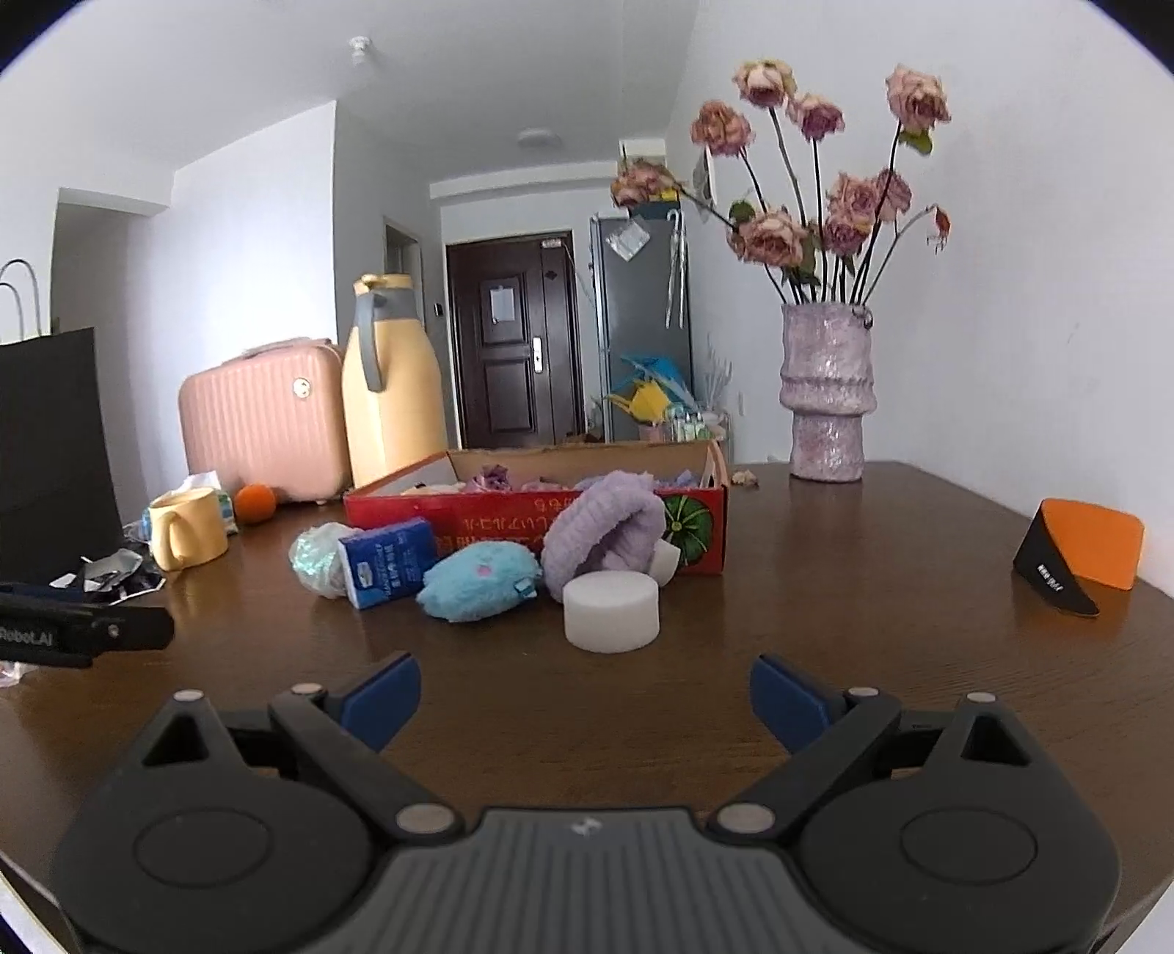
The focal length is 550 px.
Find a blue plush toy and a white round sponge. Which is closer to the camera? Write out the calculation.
Blue plush toy: at (481, 579), depth ≈ 34.7 cm
White round sponge: at (610, 601), depth ≈ 30.8 cm
Compare the depths: 30.8 < 34.7
Closer to the camera: white round sponge
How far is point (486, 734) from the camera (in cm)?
24.3
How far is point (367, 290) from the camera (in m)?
0.610
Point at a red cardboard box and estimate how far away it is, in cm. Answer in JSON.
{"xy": [513, 517], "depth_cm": 41.7}
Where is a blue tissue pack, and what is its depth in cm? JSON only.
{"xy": [388, 561], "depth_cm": 39.0}
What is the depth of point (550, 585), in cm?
36.5
